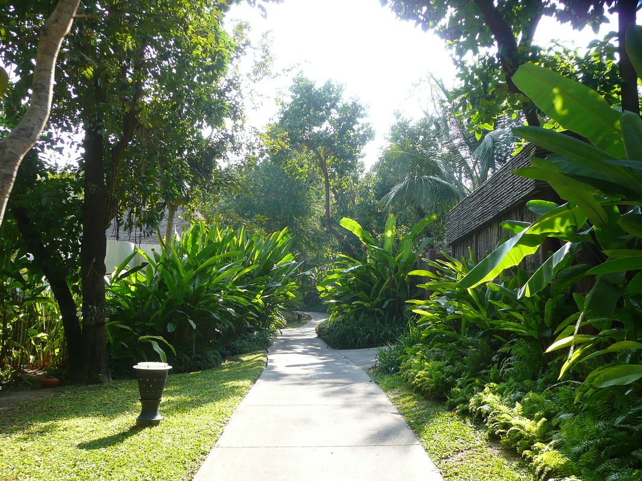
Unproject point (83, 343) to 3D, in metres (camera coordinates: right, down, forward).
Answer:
(-3.06, 1.32, 5.97)

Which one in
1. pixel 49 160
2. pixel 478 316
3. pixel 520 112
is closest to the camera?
pixel 478 316

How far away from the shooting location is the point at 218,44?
6753 millimetres

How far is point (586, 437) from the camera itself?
9.00 feet

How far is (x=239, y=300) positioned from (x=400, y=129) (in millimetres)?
18654

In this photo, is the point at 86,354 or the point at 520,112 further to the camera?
the point at 520,112

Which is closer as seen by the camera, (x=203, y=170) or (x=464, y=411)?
(x=464, y=411)

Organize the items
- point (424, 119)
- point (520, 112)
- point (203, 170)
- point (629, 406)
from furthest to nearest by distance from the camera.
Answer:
1. point (424, 119)
2. point (203, 170)
3. point (520, 112)
4. point (629, 406)

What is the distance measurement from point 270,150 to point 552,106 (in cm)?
1189

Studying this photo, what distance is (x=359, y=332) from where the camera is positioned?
407 inches

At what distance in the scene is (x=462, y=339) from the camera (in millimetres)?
5440

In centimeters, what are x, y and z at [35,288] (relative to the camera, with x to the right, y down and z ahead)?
(-374, 63, 606)

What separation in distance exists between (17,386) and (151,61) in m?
4.48

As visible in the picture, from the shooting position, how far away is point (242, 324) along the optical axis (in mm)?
9904

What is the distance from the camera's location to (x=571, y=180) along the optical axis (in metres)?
2.94

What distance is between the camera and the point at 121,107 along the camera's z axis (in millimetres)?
6082

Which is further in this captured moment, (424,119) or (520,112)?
(424,119)

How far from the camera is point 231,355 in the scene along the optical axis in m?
8.89

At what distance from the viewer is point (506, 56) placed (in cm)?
600

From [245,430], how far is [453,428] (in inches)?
69.3

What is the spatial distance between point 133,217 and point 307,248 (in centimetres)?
2230

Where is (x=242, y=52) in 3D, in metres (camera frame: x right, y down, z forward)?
(-2.34, -5.63, 13.87)

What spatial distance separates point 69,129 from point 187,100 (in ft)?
5.38
